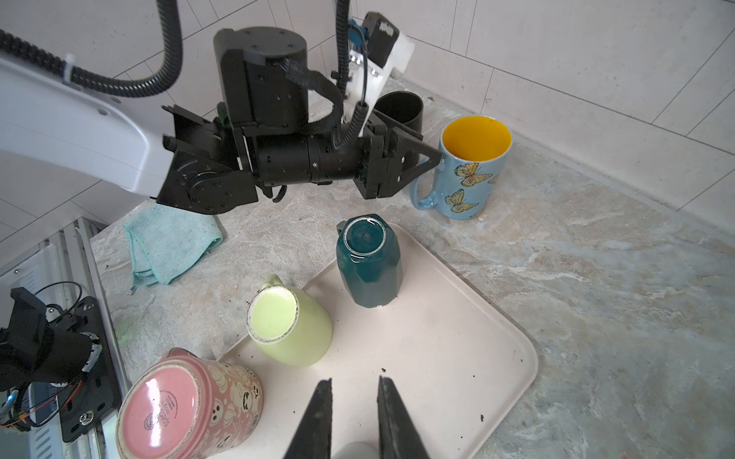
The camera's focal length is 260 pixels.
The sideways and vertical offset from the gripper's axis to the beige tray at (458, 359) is 12.9 cm right and 16.7 cm down.
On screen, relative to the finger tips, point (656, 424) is lower.
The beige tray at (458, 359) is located 26.5 cm from the end effector's fingertips.
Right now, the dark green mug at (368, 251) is 18.5 cm from the gripper tips.
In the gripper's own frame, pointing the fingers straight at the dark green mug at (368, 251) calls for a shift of 1.8 cm right and 3.9 cm down.
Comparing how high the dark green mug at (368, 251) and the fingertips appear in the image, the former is higher.
